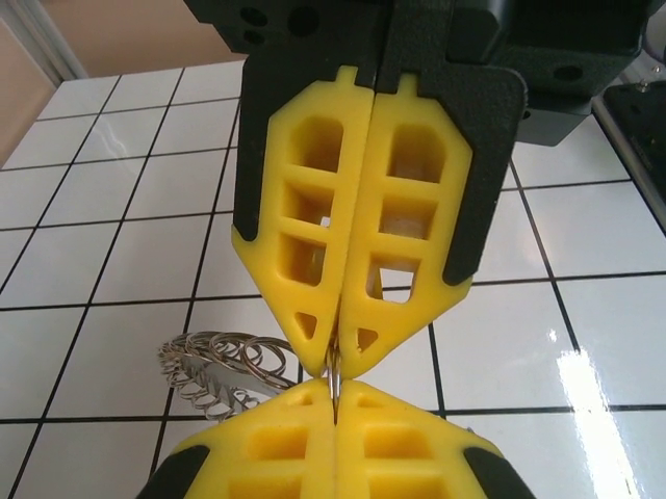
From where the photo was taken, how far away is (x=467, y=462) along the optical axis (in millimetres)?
60

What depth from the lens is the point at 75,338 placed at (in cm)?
35.3

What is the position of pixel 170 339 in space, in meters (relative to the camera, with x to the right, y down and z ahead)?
(-0.133, 0.073, 0.340)

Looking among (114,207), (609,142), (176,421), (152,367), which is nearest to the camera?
(176,421)

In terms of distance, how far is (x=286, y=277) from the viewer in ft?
0.30

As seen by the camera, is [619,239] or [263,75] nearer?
[263,75]

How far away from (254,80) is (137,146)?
0.49 meters

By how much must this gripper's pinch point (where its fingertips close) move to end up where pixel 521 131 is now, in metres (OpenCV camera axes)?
(0.055, -0.069, 0.026)

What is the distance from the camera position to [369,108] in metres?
0.08

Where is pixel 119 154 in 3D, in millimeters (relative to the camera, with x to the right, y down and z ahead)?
(-258, -119, 498)

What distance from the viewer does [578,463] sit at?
9.91 inches

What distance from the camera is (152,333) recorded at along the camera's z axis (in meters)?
0.35

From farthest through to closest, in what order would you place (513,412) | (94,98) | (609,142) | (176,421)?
(94,98), (609,142), (176,421), (513,412)

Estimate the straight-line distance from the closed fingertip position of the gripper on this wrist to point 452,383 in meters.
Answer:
0.22

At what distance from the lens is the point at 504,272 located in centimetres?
33.5

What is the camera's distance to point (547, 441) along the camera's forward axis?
261 millimetres

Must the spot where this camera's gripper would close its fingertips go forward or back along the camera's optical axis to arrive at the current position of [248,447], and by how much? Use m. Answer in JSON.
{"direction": "back", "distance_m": 0.025}

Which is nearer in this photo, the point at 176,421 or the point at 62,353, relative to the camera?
the point at 176,421

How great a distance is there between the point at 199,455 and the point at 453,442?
0.04m

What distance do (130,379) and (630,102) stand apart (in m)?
0.54

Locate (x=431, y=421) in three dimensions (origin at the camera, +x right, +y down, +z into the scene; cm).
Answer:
(1.8, 3.0, 7.2)

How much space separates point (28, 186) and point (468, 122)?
22.22 inches

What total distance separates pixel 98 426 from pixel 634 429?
14.53 inches

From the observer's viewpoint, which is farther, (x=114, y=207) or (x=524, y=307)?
(x=114, y=207)

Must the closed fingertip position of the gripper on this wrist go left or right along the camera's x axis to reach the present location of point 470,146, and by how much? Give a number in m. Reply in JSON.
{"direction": "right", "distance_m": 0.025}

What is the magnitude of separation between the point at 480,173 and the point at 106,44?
74.0 cm

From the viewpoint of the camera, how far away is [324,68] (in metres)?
0.08
